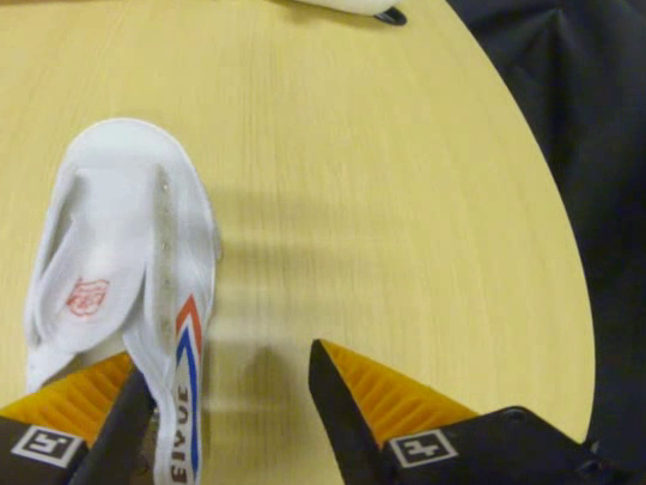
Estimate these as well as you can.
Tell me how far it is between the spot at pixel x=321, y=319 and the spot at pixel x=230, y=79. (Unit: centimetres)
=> 21.5 centimetres
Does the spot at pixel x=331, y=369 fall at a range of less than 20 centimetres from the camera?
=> yes
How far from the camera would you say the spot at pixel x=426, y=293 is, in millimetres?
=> The spot at pixel x=426, y=293 sits about 247 millimetres away.
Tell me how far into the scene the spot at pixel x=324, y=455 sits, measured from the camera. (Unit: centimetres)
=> 17.9 centimetres, roughly.
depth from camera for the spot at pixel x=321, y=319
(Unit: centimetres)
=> Approximately 21.6 centimetres.
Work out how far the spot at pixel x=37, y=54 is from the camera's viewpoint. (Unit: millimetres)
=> The depth is 218 millimetres.
